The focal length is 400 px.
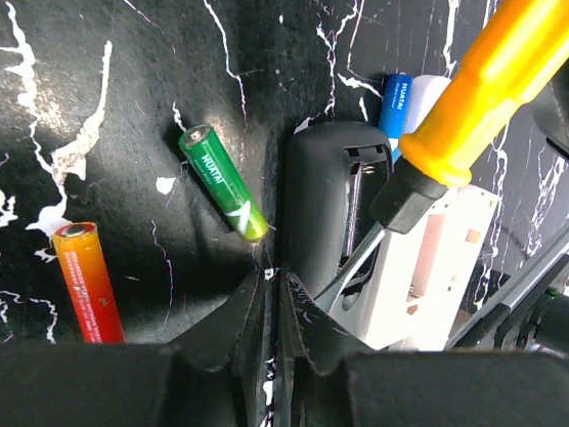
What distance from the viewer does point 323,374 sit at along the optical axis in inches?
1.77

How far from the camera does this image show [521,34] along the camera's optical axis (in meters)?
0.08

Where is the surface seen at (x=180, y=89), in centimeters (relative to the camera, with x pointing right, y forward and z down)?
(-2.9, 11.2, -3.5)

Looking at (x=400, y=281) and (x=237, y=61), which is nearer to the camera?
(x=237, y=61)

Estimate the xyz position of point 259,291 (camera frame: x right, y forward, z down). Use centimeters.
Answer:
(-0.8, 12.8, 2.5)

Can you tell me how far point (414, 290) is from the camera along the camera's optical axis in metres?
0.20

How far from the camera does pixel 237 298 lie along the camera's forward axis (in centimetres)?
11.2

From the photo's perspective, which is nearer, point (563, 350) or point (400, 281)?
point (400, 281)

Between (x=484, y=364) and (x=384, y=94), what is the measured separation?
0.15 m

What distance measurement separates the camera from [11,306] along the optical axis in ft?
0.32

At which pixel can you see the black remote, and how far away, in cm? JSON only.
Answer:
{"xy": [321, 195], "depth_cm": 13.8}

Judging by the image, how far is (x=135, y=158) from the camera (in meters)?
0.11

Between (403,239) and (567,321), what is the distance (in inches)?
13.64

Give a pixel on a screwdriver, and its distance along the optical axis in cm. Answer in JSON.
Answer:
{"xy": [490, 82], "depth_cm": 8.1}

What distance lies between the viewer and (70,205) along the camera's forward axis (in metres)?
0.10

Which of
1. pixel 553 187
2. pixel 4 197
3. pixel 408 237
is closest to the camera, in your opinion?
pixel 4 197

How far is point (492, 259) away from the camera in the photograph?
12.90 inches

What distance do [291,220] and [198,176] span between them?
4.1cm
